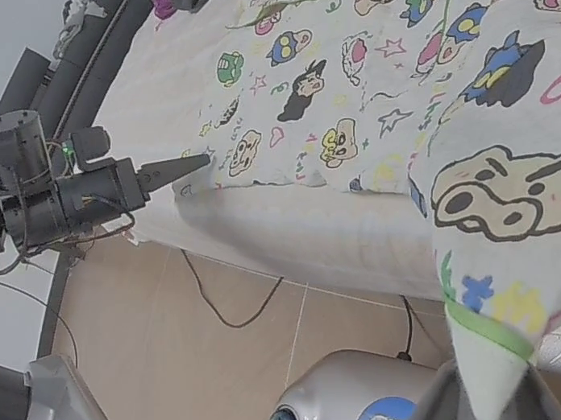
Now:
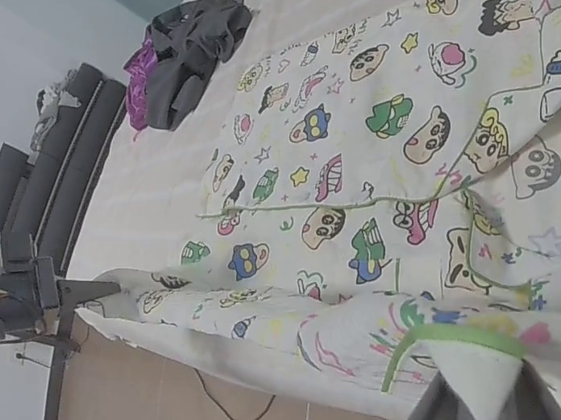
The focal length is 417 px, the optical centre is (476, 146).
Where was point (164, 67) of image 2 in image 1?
out of view
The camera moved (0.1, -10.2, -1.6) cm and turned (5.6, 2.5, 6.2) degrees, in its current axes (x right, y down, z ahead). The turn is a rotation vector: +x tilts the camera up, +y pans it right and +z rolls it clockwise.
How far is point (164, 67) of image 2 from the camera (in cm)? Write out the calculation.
Match in image 1: out of view, so can't triangulate
Estimated depth ≈ 69.5 cm
